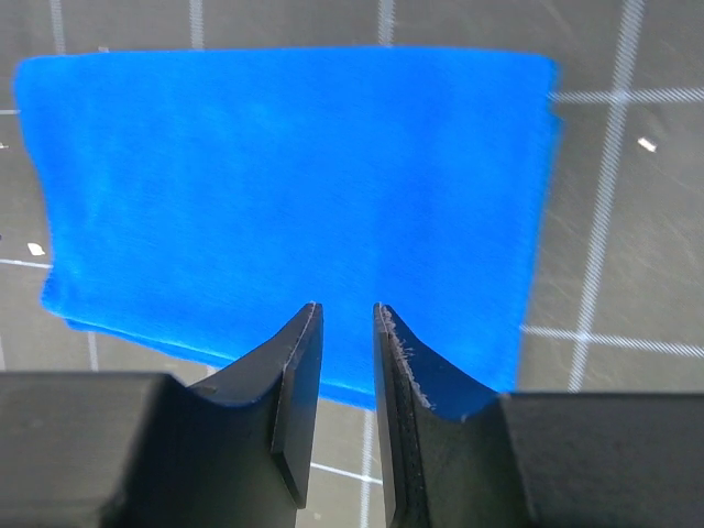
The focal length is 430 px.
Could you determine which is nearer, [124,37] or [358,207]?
[358,207]

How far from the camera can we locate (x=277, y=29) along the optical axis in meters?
0.22

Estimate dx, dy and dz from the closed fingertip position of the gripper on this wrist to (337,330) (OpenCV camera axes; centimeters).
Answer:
(-0.6, 1.9, 8.6)

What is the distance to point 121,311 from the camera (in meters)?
0.28

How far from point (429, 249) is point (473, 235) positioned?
0.02 m

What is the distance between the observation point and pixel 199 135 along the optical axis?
23.9cm

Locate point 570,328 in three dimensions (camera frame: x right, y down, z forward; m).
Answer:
(0.104, 0.031, 0.206)

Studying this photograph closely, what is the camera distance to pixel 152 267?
0.27 metres

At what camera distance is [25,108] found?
265 mm

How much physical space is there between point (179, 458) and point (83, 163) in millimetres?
291

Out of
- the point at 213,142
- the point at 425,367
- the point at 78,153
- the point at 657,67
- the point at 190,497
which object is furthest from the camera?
the point at 78,153

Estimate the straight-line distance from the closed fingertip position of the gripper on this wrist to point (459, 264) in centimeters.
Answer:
8.3

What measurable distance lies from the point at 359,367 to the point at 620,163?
16.0 centimetres

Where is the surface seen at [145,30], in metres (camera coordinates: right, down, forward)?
(-0.121, -0.136, 0.249)

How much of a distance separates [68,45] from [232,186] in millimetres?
150

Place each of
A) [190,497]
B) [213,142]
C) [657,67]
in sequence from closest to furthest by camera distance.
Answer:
[190,497]
[657,67]
[213,142]

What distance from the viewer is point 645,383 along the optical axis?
0.20 m

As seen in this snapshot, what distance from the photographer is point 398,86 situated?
0.649 ft

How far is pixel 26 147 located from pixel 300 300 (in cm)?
20.8

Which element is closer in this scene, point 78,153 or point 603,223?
point 603,223

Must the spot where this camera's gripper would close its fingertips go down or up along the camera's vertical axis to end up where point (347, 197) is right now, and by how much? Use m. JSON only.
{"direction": "up", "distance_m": 0.051}

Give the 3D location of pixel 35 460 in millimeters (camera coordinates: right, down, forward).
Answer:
(-23, 14, 31)

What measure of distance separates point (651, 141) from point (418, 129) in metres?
0.10

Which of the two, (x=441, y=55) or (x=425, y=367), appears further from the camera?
(x=441, y=55)

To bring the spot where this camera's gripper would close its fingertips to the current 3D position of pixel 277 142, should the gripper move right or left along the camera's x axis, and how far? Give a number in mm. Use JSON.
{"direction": "left", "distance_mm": 37}

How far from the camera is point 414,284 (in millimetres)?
218

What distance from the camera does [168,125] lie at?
24.4 centimetres
